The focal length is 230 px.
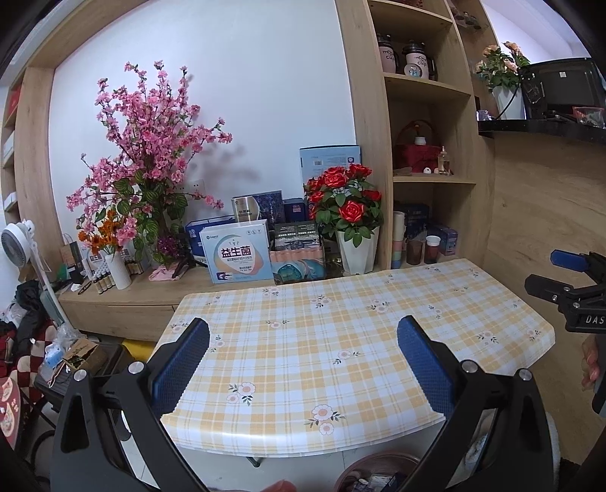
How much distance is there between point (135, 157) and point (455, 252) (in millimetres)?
1510

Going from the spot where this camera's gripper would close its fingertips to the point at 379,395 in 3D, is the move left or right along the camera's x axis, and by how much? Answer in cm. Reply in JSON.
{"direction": "right", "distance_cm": 15.9}

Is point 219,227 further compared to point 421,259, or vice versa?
point 421,259

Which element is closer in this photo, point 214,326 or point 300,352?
point 300,352

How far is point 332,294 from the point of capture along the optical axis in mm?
755

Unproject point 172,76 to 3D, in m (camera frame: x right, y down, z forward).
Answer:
(-0.664, -0.902, 0.805)

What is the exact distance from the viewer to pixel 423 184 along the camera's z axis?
106.8cm

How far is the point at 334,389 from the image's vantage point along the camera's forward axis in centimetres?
42.2

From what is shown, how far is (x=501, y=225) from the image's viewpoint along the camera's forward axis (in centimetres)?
72.5

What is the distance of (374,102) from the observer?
2.238 feet

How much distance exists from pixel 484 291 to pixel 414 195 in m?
0.638

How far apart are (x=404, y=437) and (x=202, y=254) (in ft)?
3.661

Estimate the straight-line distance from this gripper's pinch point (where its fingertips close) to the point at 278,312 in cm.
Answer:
59.0

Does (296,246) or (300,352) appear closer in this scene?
(300,352)

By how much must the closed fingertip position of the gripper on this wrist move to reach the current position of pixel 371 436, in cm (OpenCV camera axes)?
(12.9, 30.6, 18.2)

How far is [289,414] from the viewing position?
0.374 meters

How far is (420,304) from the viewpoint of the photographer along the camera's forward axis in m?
0.643

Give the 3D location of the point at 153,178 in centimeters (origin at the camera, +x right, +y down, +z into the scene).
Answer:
(-63.6, -31.4, 81.9)

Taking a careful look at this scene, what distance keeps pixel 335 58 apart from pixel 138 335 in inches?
67.53

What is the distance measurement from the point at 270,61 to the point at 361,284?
1098mm

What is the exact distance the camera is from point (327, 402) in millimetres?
393

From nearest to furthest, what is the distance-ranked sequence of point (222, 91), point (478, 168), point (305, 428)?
point (305, 428) < point (478, 168) < point (222, 91)

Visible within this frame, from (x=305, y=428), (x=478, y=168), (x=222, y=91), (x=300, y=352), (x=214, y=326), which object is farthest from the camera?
(x=222, y=91)

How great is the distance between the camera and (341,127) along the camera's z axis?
99.4 cm

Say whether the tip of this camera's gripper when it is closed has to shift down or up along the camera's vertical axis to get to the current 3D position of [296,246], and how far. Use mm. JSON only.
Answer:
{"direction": "up", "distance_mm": 56}

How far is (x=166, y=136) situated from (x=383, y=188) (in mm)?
887

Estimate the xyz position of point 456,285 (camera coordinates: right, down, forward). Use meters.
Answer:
(0.560, 0.121, 0.698)
